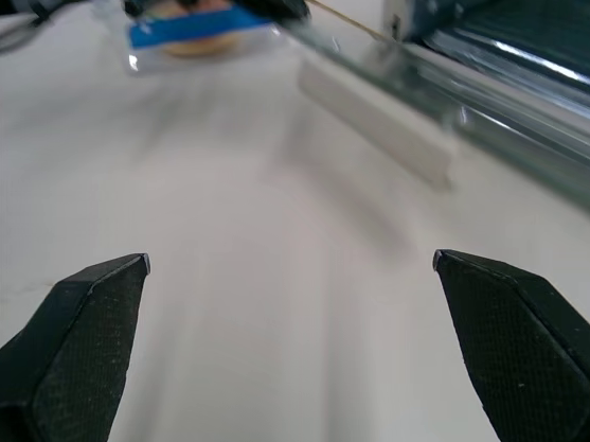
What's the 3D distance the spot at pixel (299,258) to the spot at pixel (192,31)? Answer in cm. 26.5 centimeters
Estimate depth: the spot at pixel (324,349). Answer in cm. 19.6 centimeters
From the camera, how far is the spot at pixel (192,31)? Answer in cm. 38.5 centimeters
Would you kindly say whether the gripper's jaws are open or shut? Open
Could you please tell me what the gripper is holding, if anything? Nothing
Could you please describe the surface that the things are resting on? A plain white surface
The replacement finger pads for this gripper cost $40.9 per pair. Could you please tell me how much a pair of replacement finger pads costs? $40.9 per pair
